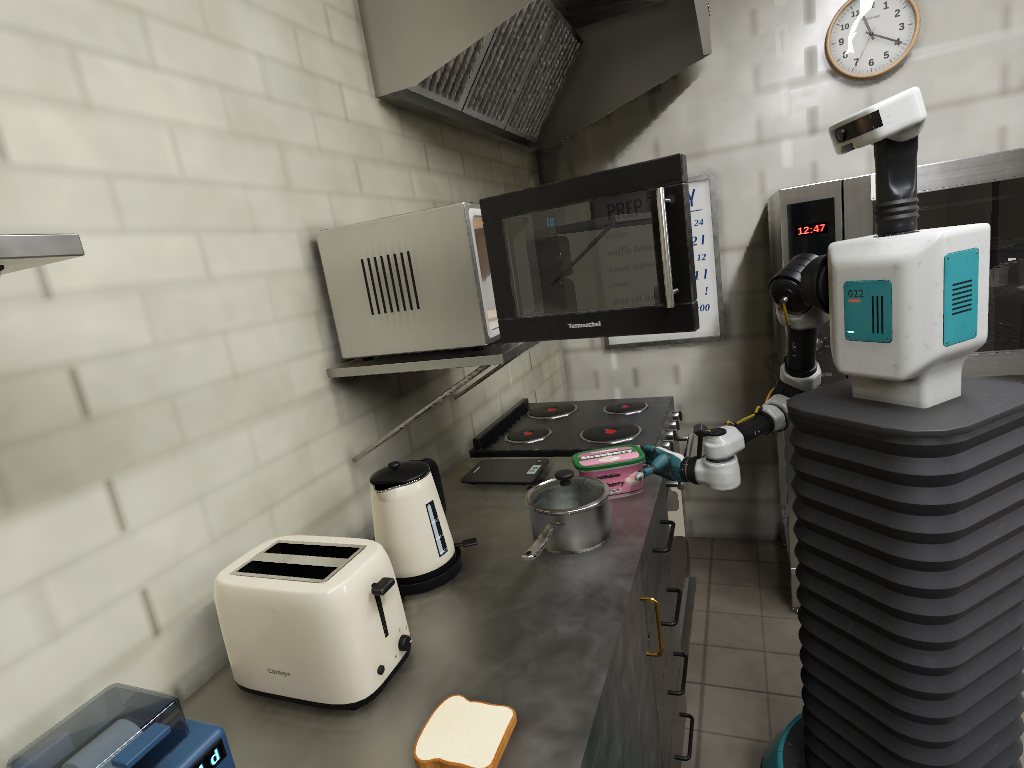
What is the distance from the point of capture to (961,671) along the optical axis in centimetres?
100.5

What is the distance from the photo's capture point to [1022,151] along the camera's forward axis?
152.5 centimetres

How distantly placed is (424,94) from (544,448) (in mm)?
1083

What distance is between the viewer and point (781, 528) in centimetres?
264.1

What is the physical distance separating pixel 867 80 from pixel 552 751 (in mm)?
2526

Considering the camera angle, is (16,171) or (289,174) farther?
(289,174)

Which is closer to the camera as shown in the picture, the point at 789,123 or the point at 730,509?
the point at 789,123

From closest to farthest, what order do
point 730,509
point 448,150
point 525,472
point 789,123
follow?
point 525,472 → point 448,150 → point 789,123 → point 730,509

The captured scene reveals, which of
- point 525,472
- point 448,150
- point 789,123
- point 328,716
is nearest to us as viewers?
point 328,716

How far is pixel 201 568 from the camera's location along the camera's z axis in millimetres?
925

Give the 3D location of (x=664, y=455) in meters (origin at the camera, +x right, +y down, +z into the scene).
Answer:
(0.361, 0.169, 1.334)

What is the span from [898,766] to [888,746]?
0.041 metres

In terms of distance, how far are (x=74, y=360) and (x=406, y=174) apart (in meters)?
1.031

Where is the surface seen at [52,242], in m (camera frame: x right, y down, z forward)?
(-0.394, -0.121, 0.483)

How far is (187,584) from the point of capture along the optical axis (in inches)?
35.47

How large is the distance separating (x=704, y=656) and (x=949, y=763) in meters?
1.064

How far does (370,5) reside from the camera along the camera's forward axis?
1.408m

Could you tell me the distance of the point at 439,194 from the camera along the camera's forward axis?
5.754 ft

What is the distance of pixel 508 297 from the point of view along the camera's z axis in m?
1.069

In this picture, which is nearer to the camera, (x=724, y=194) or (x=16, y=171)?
(x=16, y=171)

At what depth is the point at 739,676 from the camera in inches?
75.83

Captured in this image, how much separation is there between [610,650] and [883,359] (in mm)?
687

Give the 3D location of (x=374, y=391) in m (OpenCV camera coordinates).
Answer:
(-0.338, 0.018, 1.386)
